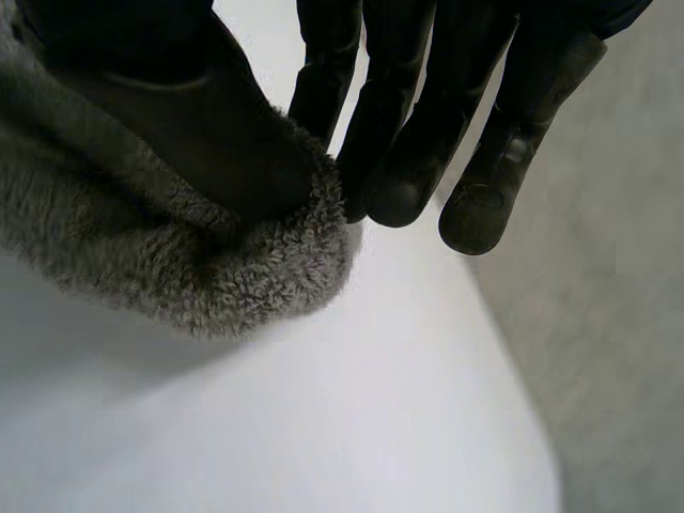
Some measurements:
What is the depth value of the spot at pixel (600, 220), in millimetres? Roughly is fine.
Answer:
547 mm
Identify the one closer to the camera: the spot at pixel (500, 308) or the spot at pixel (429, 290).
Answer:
the spot at pixel (429, 290)
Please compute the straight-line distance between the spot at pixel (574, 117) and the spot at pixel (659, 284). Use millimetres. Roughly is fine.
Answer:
239 mm
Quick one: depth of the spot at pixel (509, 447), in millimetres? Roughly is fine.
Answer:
508 mm
